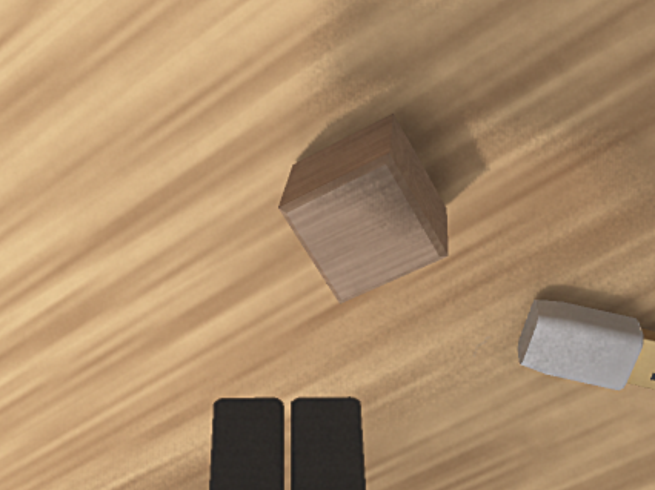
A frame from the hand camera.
[request] Camera-to-block near 366,211 range?
[reply] ~6.8 inches
[request] please estimate depth for the plug near 601,347
[reply] ~7.7 inches
[request] If I'm looking through this camera, how far away is point 551,406?
[reply] ~8.5 inches
[request] Determine the distance from point 382,79 to the plug near 601,347.
[reply] ~2.9 inches
